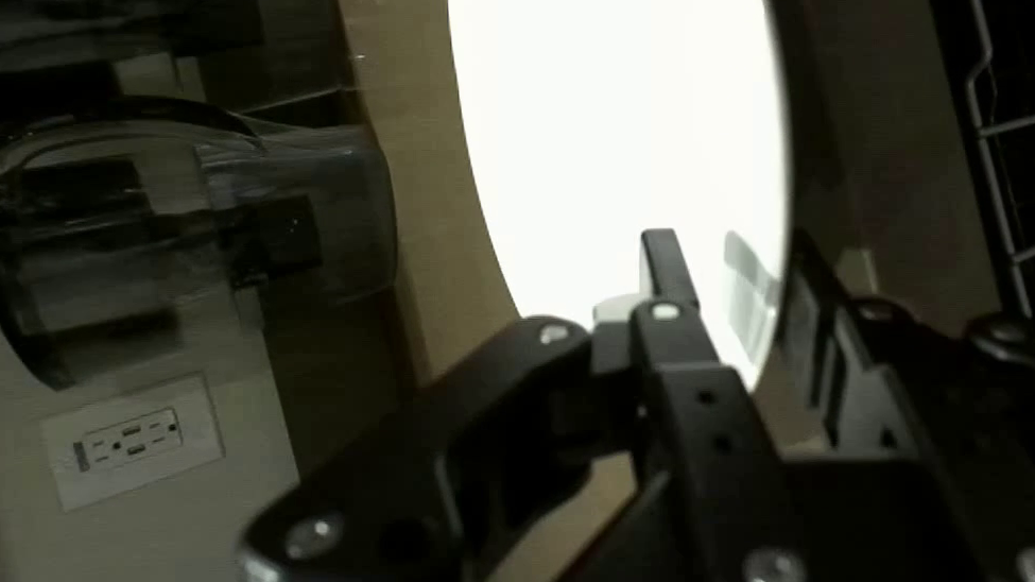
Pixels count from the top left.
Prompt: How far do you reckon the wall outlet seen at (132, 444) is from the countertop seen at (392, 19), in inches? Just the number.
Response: 17.5

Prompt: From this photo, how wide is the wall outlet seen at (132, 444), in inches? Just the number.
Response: 3.1

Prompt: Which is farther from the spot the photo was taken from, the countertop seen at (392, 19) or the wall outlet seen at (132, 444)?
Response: wall outlet

